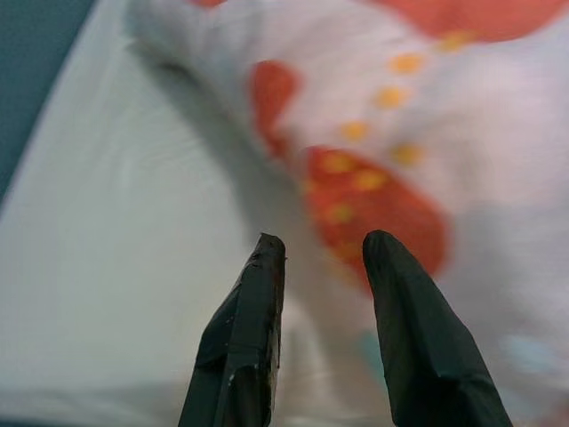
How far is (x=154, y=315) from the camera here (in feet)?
0.926

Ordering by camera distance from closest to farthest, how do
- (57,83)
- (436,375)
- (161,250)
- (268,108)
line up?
(436,375)
(268,108)
(161,250)
(57,83)

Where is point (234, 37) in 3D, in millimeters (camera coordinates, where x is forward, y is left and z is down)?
(245, 35, -119)

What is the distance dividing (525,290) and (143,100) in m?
0.466

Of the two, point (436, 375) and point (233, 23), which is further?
point (233, 23)

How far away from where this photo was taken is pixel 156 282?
29.8 cm

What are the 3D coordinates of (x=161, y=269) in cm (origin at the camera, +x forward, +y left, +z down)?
(30.5, 10.5, 4.8)

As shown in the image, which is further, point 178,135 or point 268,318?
point 178,135

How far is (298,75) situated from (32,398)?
0.312 meters

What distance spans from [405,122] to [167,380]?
23.0 centimetres

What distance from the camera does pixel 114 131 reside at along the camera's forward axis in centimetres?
44.3

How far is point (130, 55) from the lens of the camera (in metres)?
0.539

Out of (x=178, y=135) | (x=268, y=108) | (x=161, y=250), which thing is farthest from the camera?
(x=178, y=135)

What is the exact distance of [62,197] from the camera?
400mm

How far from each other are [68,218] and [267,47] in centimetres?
28.9

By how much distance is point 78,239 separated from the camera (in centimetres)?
35.4

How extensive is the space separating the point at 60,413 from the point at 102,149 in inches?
11.07

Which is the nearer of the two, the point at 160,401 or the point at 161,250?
the point at 160,401

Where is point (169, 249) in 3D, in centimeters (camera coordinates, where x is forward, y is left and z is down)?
(31.4, 10.1, 3.2)

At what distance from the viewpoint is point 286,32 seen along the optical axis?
20.5 cm

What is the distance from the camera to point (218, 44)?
0.264m

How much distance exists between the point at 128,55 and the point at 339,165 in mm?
509

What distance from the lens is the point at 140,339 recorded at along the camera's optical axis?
275 mm
